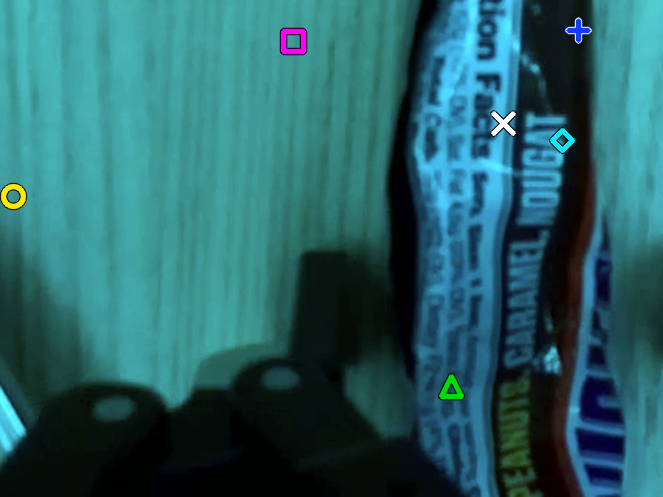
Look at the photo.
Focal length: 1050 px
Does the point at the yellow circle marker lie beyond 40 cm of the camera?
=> No
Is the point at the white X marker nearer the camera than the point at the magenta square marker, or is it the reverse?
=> The point at the white X marker
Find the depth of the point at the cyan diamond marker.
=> 14.0 cm
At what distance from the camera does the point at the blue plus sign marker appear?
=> 13.8 cm
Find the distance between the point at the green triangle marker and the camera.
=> 14.9 cm
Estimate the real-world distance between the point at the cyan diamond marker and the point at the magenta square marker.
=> 4.7 cm
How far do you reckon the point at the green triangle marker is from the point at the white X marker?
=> 3.8 cm
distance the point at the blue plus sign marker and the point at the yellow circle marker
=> 9.1 cm
